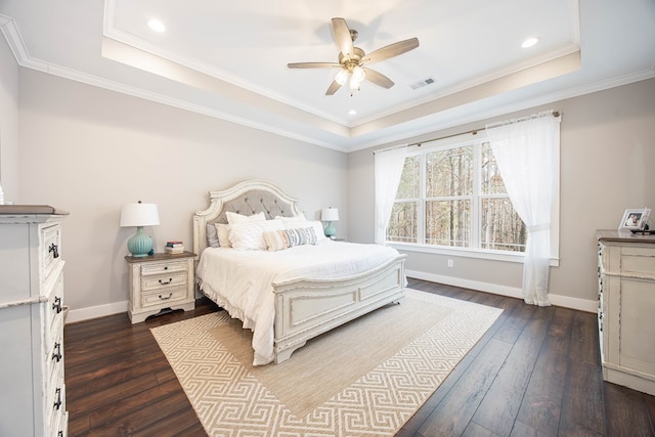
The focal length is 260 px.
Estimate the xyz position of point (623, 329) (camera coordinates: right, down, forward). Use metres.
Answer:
(2.03, 0.76, 1.80)

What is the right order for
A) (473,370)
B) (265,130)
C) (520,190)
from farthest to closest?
(265,130)
(520,190)
(473,370)

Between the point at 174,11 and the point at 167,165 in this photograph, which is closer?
the point at 174,11

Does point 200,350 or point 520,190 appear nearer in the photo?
point 200,350

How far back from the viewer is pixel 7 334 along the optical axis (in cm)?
77

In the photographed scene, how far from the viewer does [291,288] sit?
2.13m

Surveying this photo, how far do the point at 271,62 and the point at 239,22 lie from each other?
0.64m

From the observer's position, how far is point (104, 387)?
180 cm

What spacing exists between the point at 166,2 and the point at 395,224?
437 centimetres

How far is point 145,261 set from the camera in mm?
2820

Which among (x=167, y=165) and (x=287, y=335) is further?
(x=167, y=165)

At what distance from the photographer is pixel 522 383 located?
73.3 inches

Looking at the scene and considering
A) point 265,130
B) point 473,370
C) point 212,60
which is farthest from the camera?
point 265,130

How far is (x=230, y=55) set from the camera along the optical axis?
2.83m

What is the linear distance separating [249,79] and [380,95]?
5.88 feet

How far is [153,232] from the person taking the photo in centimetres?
326

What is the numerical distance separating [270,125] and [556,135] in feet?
12.8

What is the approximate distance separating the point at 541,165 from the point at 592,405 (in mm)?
2705

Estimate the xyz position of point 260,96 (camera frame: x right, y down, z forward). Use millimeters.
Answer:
(-918, -1668, 3605)

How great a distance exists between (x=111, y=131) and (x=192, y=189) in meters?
1.05

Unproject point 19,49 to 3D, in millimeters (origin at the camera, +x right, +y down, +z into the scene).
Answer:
(-2717, -1492, 2326)

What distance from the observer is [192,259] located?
3154 millimetres

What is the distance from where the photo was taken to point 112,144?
297 cm
